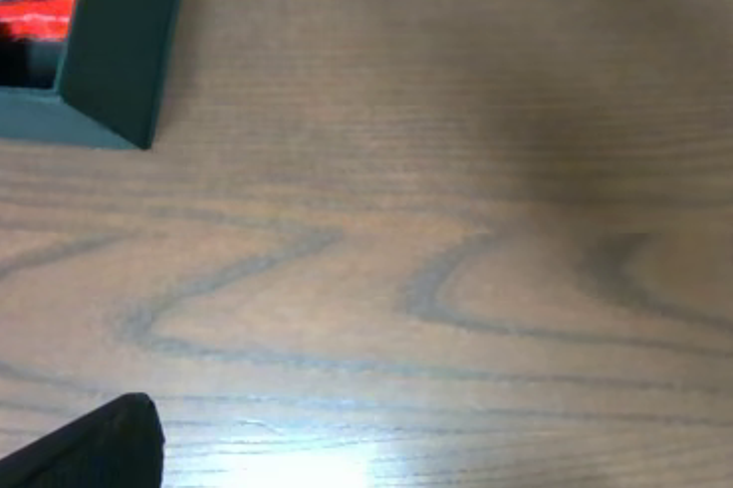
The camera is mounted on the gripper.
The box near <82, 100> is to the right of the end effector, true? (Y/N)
N
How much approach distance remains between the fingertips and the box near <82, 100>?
19.1 centimetres
